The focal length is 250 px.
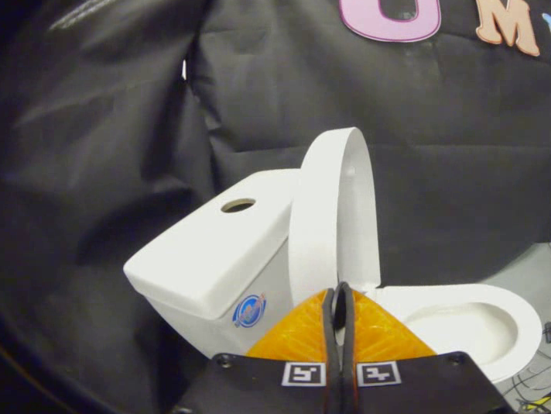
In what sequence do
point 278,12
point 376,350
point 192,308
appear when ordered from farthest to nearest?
1. point 278,12
2. point 192,308
3. point 376,350

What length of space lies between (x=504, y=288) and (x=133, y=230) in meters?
1.22

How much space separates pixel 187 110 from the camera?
497 mm

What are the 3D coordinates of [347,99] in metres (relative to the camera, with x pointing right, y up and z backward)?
(0.157, 0.294, -0.537)

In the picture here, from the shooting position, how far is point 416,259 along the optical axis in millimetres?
716

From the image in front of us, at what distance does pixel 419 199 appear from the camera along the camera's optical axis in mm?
620

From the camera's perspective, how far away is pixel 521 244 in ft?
2.11

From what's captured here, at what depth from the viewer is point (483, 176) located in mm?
550

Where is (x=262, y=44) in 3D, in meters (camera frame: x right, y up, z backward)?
(-0.062, 0.438, -0.494)

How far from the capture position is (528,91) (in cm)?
39.0

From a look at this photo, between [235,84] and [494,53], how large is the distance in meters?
0.72

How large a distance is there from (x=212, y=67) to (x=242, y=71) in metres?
0.08

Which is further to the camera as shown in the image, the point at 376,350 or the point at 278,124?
the point at 278,124

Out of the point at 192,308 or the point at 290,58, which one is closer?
the point at 192,308

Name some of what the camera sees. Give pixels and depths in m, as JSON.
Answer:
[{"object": "tank", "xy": [215, 247], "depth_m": 0.235}]

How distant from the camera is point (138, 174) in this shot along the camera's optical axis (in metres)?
0.38

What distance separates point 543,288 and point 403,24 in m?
1.23

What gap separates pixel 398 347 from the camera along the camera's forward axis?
3.01 inches
